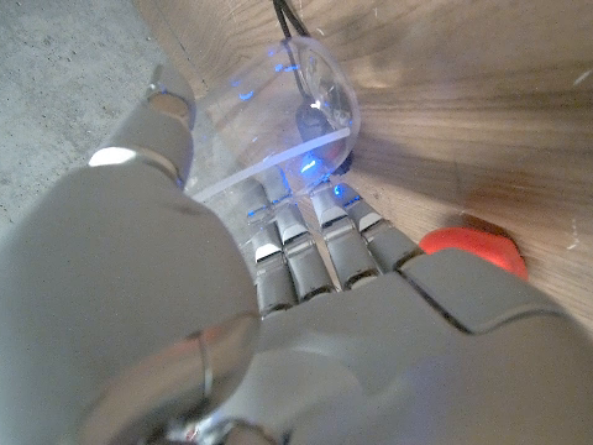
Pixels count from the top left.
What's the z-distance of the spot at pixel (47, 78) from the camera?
I'd say 0.654 m.

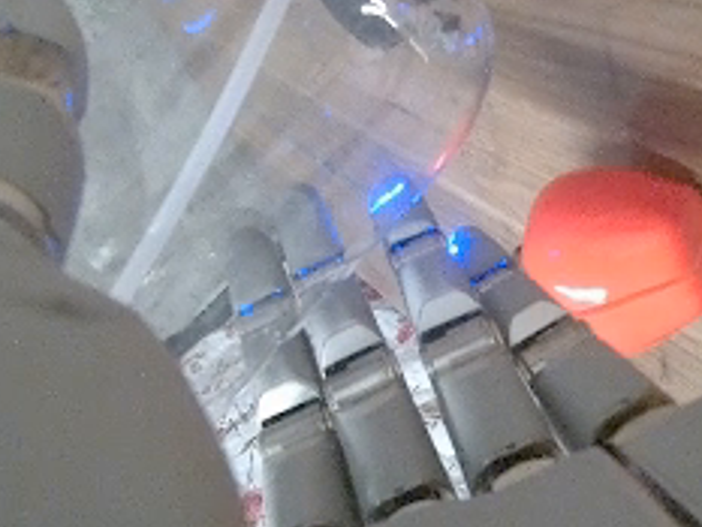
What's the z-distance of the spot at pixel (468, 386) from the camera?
I'd say 0.119 m.

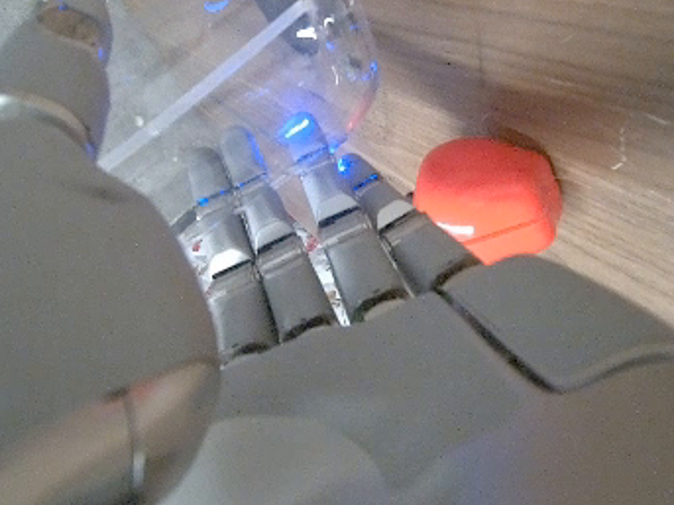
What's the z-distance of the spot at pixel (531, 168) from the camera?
I'd say 0.183 m.

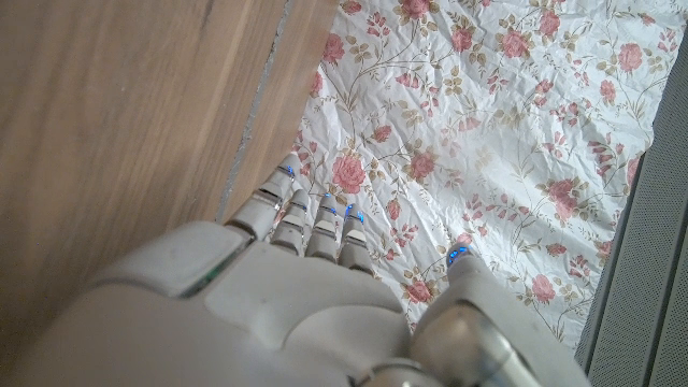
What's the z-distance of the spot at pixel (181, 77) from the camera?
I'd say 0.159 m.

